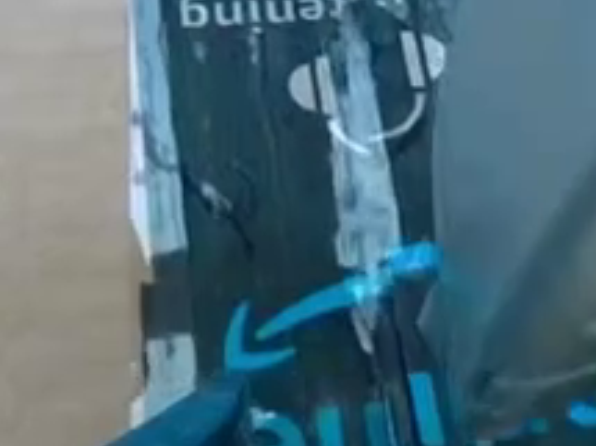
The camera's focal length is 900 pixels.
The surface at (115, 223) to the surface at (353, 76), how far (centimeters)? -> 4.0 cm.
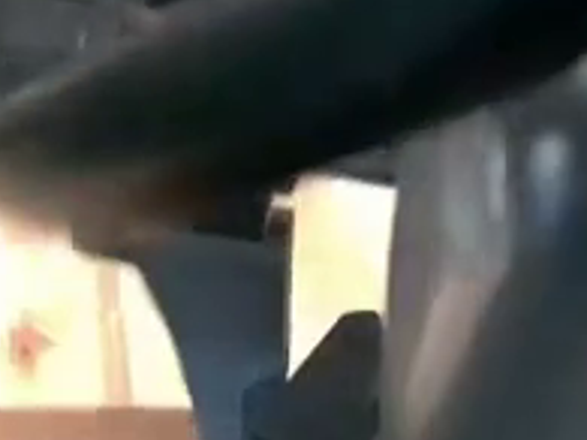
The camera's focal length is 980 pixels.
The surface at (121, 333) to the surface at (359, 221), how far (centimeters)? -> 9.0 cm.
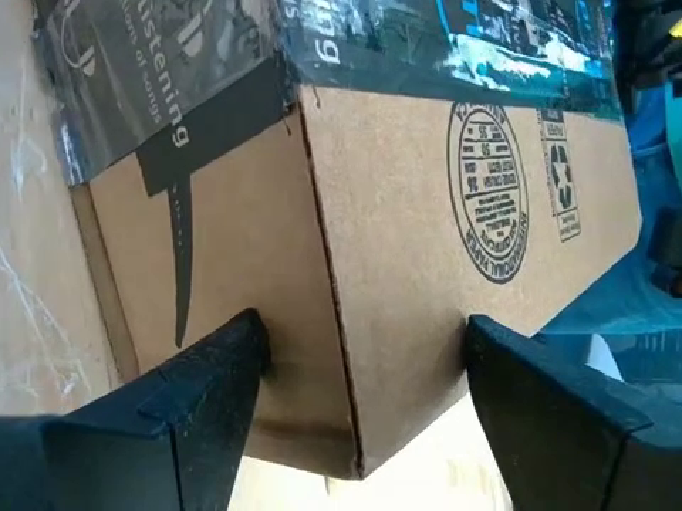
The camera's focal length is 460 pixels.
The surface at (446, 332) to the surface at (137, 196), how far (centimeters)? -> 8.3 cm.
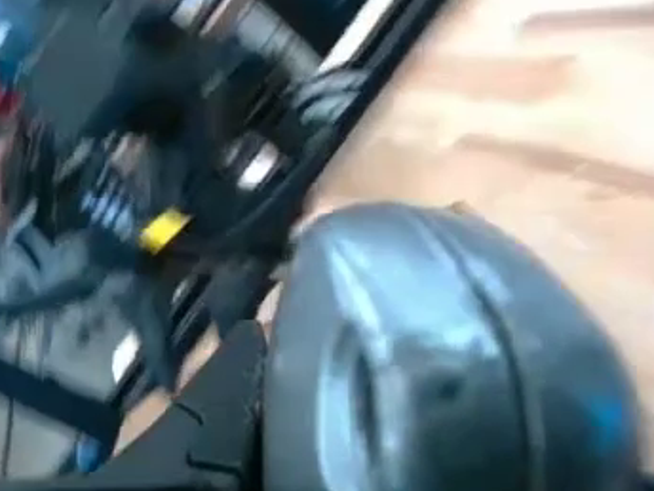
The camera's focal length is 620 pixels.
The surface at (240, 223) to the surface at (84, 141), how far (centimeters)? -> 10.0 cm.
